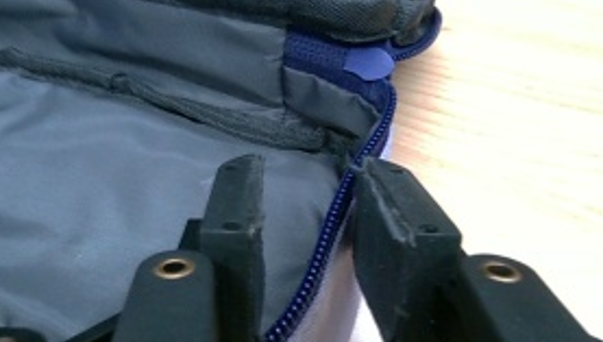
### How far away does the spot at (35,114) sit from the point where this was shot?
A: 327 mm B: 162 mm C: 81 mm D: 657 mm
B: 162 mm

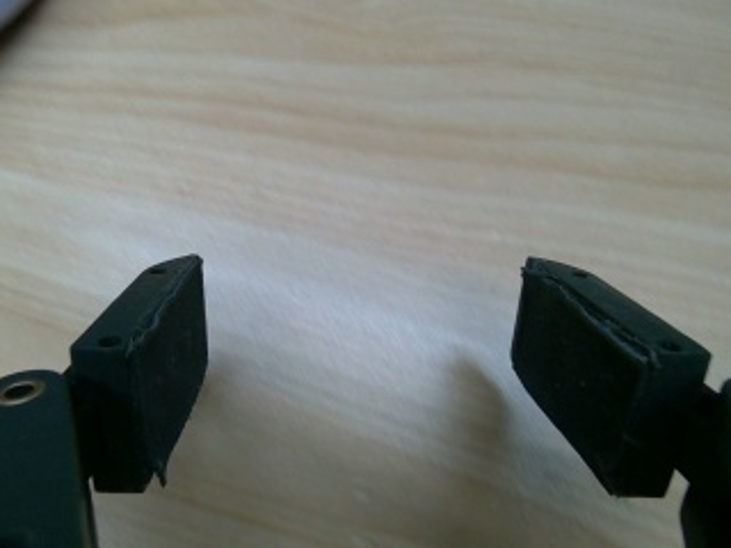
### How far away does the spot at (572,71) sit from the point where this was shot?
A: 20 mm B: 84 mm C: 41 mm D: 169 mm
D: 169 mm

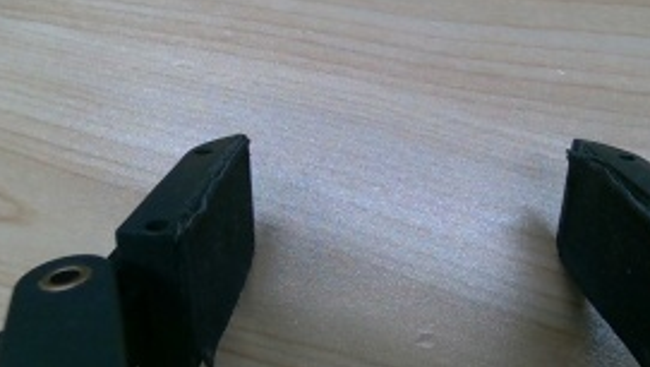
### How far away does the spot at (104,97) sit from the point where this was shot?
A: 127 mm B: 229 mm
A: 127 mm

